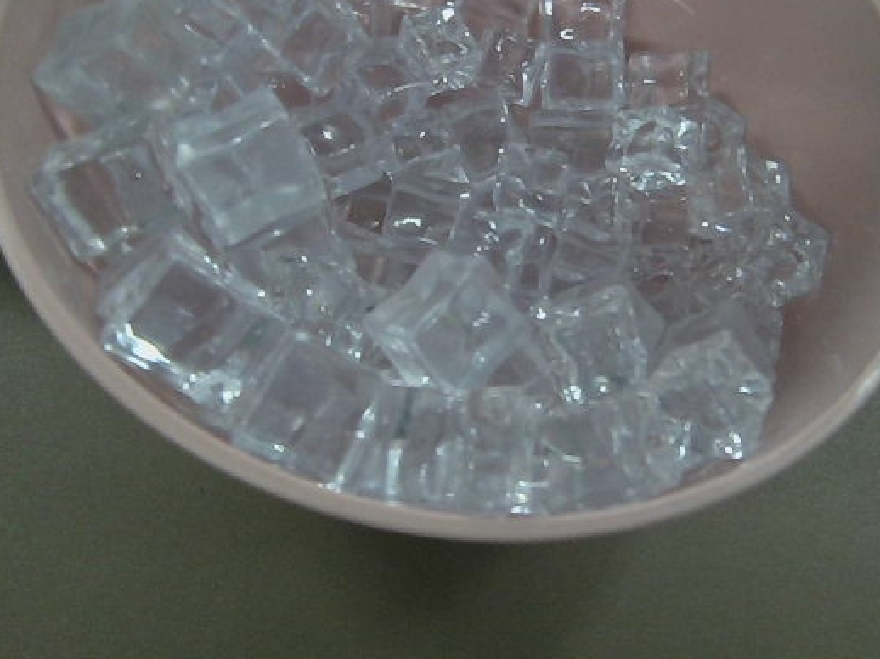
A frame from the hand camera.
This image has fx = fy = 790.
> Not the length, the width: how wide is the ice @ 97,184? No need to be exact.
About 1in across.
